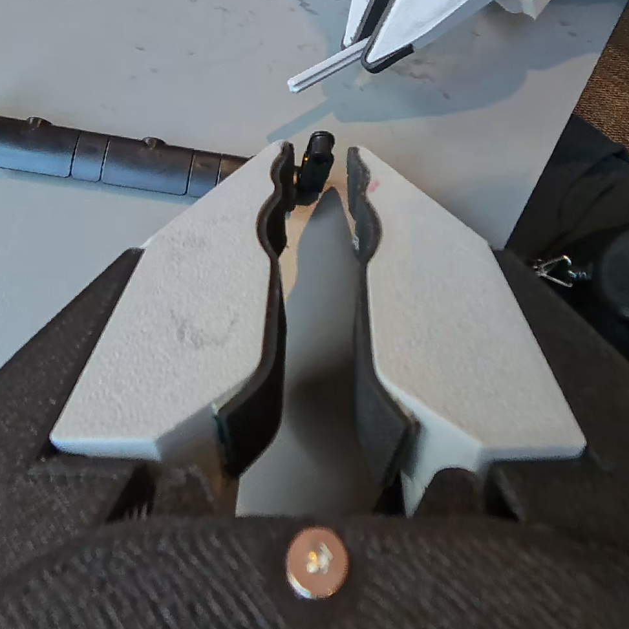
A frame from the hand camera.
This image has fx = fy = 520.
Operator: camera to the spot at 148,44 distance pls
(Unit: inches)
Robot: 6.2 in, roughly.
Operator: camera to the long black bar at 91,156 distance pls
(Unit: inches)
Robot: 5.6 in, roughly.
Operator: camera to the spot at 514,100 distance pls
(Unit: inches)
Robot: 7.2 in, roughly.
